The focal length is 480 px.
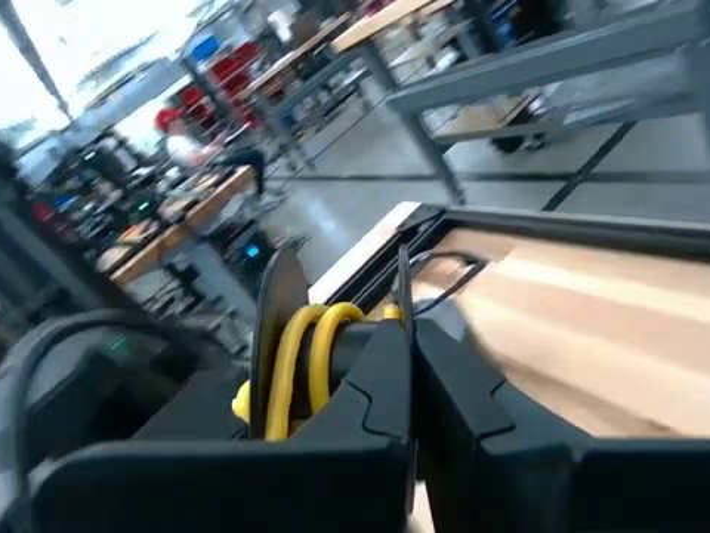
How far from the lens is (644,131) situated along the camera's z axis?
1986 millimetres

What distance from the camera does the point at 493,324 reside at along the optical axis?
45.9 centimetres

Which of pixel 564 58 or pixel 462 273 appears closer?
pixel 462 273

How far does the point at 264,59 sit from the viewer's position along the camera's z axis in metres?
4.857

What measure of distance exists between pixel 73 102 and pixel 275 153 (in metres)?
1.845

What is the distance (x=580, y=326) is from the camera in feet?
1.301

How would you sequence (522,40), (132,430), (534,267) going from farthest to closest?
(522,40) > (534,267) > (132,430)

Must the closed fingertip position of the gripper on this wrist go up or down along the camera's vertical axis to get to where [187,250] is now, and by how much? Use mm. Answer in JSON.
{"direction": "up", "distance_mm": 81}

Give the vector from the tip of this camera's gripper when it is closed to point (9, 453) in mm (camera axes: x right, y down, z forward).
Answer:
(-143, 53, 73)

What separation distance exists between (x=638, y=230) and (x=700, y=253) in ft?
0.178

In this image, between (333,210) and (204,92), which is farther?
(204,92)

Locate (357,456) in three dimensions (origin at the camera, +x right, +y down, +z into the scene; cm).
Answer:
(0.0, 1.4, 3.5)

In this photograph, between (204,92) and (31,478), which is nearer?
(31,478)

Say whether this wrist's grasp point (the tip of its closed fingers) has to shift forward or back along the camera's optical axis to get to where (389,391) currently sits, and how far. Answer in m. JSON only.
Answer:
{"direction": "back", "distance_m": 0.039}

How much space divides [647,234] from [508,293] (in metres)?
0.134

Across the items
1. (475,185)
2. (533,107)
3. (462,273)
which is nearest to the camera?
(462,273)

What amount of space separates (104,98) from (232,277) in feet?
10.288

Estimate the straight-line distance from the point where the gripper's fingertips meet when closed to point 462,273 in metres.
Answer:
0.461

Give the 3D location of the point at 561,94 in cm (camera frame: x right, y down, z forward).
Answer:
(67.9, -56.6, 155.7)

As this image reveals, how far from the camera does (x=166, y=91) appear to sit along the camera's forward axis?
4.559 m

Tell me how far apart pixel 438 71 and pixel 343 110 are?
371.5cm

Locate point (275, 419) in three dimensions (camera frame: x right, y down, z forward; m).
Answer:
(-0.017, 0.034, 0.106)

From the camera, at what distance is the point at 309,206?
3872 mm

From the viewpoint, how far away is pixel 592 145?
2.134m

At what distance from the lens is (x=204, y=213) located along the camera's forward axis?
191.0cm

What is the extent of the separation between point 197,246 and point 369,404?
2.116 m

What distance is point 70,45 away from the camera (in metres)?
4.163
